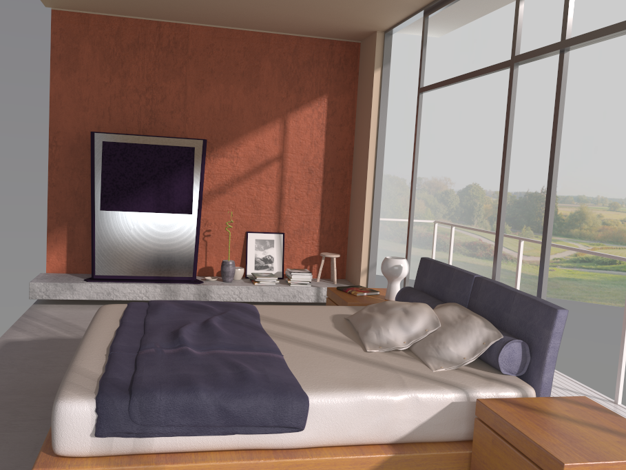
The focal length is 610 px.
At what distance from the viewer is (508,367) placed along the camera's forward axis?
3.13 m

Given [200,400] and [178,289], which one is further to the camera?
[178,289]

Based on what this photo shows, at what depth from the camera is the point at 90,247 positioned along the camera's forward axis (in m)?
6.86

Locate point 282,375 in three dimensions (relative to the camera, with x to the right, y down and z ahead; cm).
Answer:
(-14, 66, 287)

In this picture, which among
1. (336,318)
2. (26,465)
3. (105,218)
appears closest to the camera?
(26,465)

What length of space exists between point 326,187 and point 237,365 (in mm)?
4731

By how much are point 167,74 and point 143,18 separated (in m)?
0.65

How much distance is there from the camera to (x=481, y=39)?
22628 millimetres

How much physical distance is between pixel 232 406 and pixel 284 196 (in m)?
4.89

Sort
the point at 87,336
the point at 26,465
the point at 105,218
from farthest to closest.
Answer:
1. the point at 105,218
2. the point at 87,336
3. the point at 26,465

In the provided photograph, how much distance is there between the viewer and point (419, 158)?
78.5 feet

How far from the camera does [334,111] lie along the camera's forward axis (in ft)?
24.1

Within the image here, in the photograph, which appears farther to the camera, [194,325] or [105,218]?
[105,218]

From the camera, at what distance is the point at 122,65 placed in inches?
265

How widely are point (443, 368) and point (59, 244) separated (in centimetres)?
508

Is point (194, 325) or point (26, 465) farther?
point (194, 325)

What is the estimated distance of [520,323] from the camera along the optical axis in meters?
3.29

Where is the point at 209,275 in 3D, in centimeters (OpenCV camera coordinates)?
(-123, 48, 720)

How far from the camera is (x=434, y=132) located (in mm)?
23599

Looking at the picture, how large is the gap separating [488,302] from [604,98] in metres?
20.1

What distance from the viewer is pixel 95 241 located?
6.42m

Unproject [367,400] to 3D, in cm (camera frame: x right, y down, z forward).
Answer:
(24, 74, 275)

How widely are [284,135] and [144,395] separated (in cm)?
508
